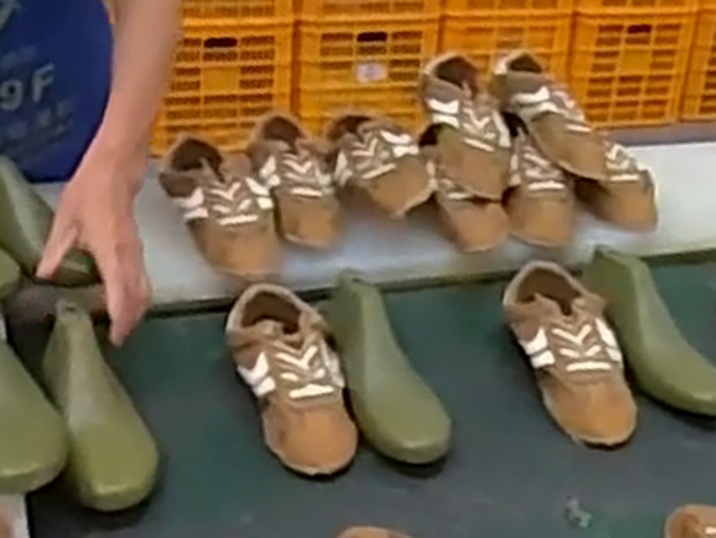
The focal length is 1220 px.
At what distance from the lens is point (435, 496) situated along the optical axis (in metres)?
1.029

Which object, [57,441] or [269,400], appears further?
[269,400]

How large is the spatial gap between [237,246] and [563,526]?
435mm

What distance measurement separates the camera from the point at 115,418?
103.2cm

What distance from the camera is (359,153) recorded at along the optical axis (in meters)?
1.368

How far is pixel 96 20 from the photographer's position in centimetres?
138.1

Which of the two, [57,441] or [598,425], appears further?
[598,425]

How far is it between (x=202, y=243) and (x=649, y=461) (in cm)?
50.9

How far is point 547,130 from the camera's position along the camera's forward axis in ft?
4.593

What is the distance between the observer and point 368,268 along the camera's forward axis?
129.0cm

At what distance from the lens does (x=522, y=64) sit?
4.977 feet

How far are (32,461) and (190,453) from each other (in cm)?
14.8

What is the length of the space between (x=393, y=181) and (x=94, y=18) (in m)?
0.377

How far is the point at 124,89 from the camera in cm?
119.5

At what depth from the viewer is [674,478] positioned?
1.051m

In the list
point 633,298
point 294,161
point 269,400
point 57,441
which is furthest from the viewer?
point 294,161

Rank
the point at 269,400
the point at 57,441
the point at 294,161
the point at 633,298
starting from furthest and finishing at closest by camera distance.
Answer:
1. the point at 294,161
2. the point at 633,298
3. the point at 269,400
4. the point at 57,441

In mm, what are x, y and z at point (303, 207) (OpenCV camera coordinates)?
(-57, -65, 1304)

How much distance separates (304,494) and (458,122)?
1.752 ft

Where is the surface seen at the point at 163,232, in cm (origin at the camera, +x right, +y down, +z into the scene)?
(-20.0, -3.7, 128.0)

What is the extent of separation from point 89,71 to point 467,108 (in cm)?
43.1

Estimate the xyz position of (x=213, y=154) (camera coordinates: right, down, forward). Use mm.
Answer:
(-159, -126, 1365)

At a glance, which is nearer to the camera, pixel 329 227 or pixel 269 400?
pixel 269 400
